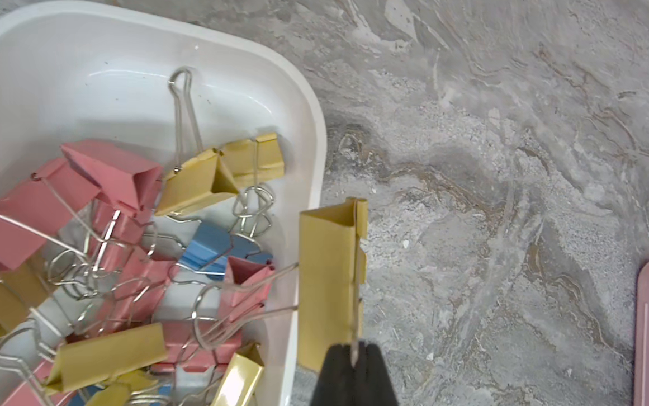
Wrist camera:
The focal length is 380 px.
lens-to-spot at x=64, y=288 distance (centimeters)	23.3
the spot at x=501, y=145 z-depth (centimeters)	29.7
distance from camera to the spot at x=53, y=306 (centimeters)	24.0
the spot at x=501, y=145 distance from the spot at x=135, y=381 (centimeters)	29.2
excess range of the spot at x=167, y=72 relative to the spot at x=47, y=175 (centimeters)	3.7
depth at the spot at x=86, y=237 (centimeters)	22.0
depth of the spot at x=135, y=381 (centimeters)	23.3
